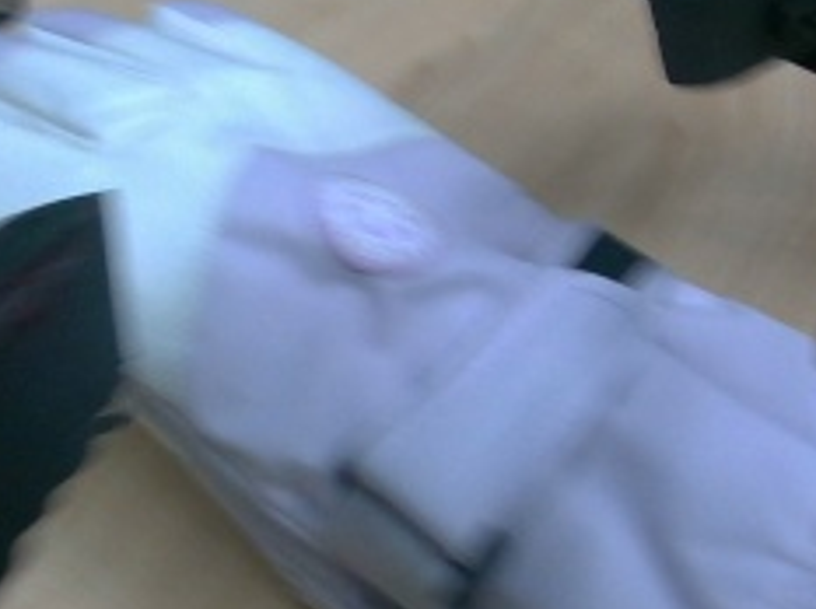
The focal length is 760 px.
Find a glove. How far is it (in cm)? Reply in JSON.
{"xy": [506, 435], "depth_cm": 13.8}
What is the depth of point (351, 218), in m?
0.161
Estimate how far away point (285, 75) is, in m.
0.207
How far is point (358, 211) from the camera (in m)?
0.163
